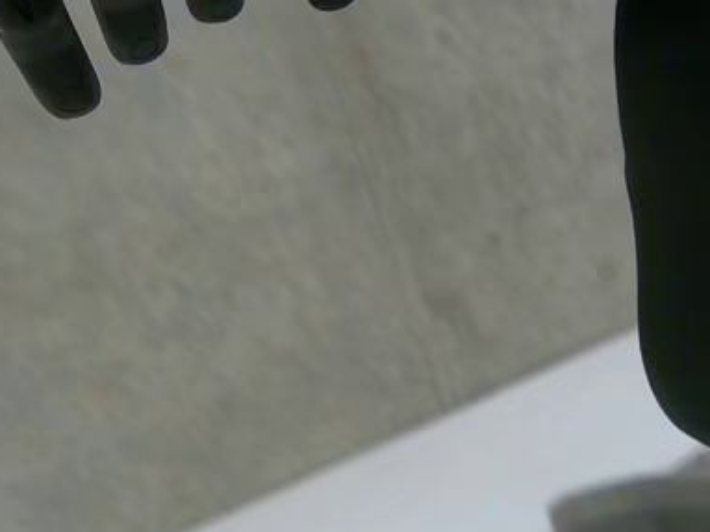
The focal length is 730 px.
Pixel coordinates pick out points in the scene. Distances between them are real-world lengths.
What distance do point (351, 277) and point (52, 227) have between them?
26.9cm

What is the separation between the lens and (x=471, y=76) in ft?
2.330

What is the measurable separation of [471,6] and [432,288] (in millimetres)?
274

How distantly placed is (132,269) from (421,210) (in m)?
0.275

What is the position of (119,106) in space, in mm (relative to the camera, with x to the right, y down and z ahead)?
(-202, -137, 629)

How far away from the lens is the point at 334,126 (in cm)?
68.0

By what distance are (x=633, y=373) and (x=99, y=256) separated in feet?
1.657

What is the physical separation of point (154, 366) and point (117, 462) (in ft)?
0.310

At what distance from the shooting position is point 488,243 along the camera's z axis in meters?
0.732

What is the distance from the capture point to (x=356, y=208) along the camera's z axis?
69.2cm

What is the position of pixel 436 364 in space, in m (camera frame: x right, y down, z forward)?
(0.082, 0.099, 0.730)

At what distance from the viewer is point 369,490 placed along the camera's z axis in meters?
0.643

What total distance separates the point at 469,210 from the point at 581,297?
159mm

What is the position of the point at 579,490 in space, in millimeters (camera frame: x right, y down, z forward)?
(170, 170, 542)

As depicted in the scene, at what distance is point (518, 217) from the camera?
738 millimetres

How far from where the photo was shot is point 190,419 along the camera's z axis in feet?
2.198

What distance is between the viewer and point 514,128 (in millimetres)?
727

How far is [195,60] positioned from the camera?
0.642m
